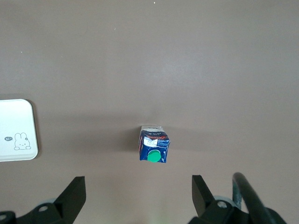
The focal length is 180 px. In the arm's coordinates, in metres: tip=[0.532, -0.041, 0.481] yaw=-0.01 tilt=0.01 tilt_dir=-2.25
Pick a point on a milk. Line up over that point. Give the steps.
Milk: at (154, 150)
Spot straight below the gripper: (146, 112)
Offset right in the picture ≈ 0.022 m
Offset up in the picture ≈ -0.070 m
Picture right, in the arm's axes = (cos(yaw), sin(yaw)) = (cos(-0.01), sin(-0.01)) = (1.000, -0.010)
Picture up, in the arm's axes = (-sin(yaw), cos(yaw)) = (0.010, 1.000)
Move = offset right × picture right + offset up × picture up = 0.022 × (1.000, -0.010) + (-0.070) × (0.010, 1.000) = (0.021, -0.070) m
New position = tip + move = (0.532, -0.041) + (0.021, -0.070) = (0.553, -0.111) m
Length of the move = √(0.021² + (-0.070)²) = 0.073 m
Lined up already (within 0.02 m)? 0.073 ≥ 0.02, so no
